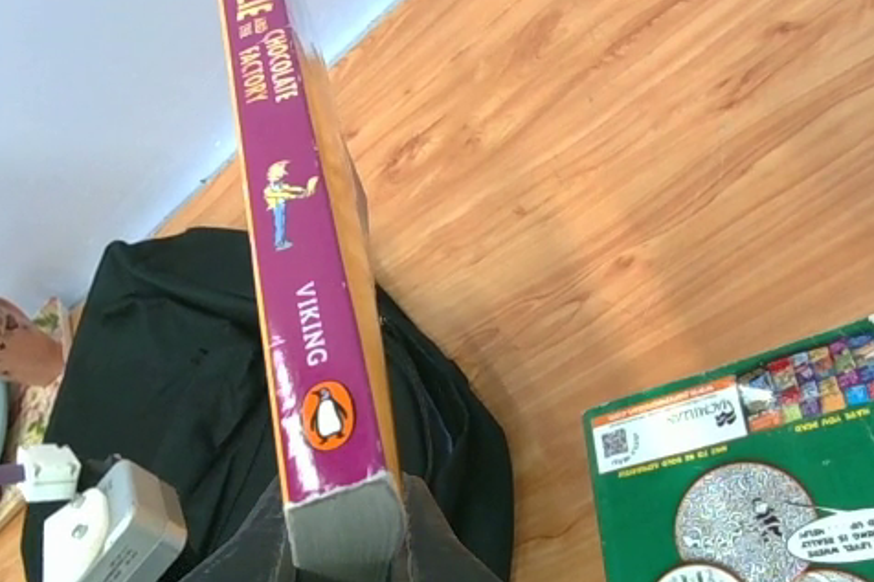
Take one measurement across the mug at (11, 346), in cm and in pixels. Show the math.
Actual size ≈ 6.6 cm
Endpoints: (2, 376), (22, 311)
Size in pixels = sqrt((22 - 2)^2 + (376 - 311)^2) = 68 px
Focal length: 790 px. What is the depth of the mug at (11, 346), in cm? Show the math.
Depth = focal length * actual size / size in pixels = 790 * 6.6 / 68 = 76.7 cm
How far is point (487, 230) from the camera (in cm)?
49.2
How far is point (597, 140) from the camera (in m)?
0.46
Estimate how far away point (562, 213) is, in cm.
45.7
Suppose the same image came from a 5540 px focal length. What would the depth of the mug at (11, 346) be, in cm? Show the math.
Depth = focal length * actual size / size in pixels = 5540 * 6.6 / 68 = 537.7 cm
